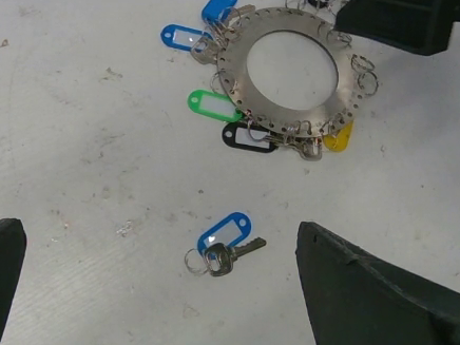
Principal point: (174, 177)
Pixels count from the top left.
<question>Along the camera axes (x forward, y right, z up), how far is the silver key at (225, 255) from the camera in each direction? Give signed values in centimetres.</question>
<answer>(35.5, 3.9, -6.1)</answer>
